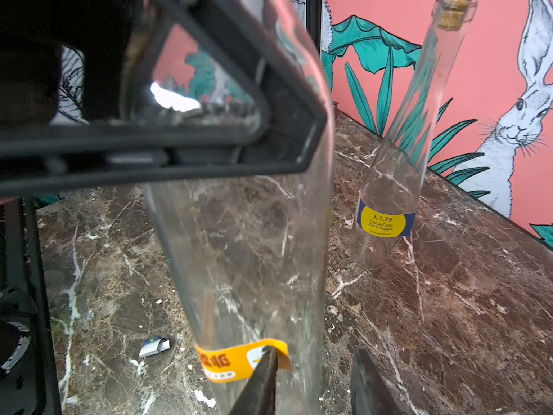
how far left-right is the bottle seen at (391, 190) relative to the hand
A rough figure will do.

Maybe 9 cm right.

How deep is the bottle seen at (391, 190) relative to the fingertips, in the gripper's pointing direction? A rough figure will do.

The bottle seen at (391, 190): 20 cm.

